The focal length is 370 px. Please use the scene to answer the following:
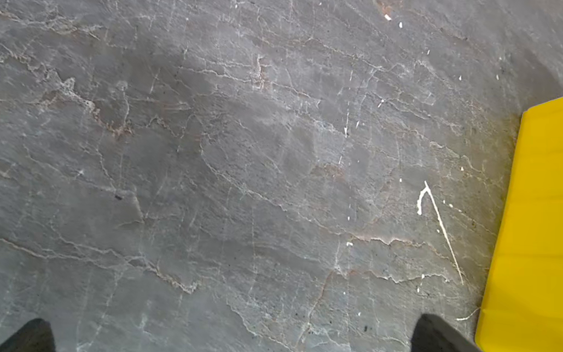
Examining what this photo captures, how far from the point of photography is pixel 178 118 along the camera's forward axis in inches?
7.59

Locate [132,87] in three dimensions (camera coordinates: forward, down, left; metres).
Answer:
(0.182, -0.044, 0.080)

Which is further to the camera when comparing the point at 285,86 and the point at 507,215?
the point at 507,215

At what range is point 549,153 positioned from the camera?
1.061 ft

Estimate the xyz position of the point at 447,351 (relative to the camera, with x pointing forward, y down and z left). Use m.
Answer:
(0.090, 0.035, -0.035)

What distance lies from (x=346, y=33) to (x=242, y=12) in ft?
0.278

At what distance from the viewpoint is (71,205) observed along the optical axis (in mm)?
158

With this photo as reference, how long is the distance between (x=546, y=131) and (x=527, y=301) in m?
0.146

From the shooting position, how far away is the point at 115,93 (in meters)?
0.177

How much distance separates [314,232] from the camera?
22.5 cm

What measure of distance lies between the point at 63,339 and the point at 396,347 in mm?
186

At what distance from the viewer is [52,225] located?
0.153 metres

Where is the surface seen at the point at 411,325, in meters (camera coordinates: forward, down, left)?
(0.251, 0.086, -0.078)

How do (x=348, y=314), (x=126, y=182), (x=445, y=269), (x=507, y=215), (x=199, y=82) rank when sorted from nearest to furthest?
(x=126, y=182)
(x=199, y=82)
(x=348, y=314)
(x=445, y=269)
(x=507, y=215)

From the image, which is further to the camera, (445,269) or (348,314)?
(445,269)

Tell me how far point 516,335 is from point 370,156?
0.442 ft

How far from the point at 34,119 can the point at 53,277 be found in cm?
6.8

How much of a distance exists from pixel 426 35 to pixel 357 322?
22.8 cm

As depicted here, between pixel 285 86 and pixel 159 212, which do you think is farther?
pixel 285 86

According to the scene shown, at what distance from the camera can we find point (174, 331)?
0.174 metres

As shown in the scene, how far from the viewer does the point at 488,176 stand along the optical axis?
32.6cm

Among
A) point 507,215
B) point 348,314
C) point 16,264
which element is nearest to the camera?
point 16,264

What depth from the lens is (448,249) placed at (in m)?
0.283
